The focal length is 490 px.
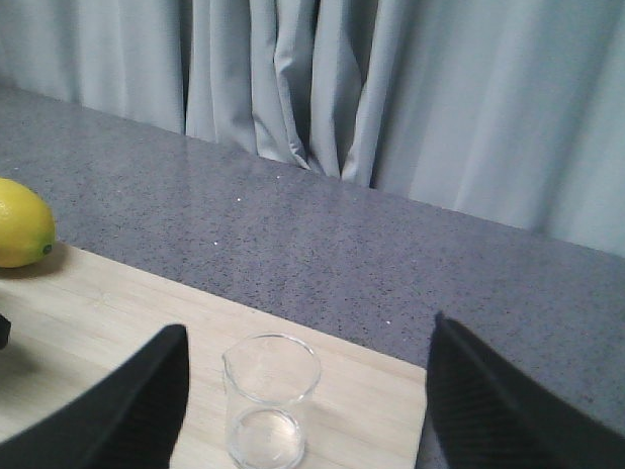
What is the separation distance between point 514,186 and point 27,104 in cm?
70.5

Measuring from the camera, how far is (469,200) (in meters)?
0.62

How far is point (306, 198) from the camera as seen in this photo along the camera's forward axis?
0.60 meters

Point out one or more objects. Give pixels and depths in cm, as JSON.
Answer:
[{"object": "lemon", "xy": [14, 222], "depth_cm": 36.0}]

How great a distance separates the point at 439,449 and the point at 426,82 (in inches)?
17.01

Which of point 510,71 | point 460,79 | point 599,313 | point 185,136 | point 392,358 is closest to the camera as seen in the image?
point 392,358

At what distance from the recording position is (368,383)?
0.34 metres

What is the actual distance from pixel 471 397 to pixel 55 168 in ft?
1.98

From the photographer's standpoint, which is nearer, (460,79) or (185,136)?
(460,79)

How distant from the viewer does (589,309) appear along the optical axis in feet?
1.57

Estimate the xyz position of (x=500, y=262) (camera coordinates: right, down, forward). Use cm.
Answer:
(20.1, 3.0, 53.2)

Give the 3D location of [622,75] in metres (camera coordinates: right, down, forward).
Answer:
(0.327, -0.168, 0.520)

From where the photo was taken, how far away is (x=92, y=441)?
0.229 ft

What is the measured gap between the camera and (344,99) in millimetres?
616

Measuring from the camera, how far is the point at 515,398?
81 millimetres

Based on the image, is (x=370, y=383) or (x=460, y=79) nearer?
(x=370, y=383)

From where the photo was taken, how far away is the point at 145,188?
573 mm

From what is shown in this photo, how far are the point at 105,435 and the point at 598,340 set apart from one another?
0.47 m
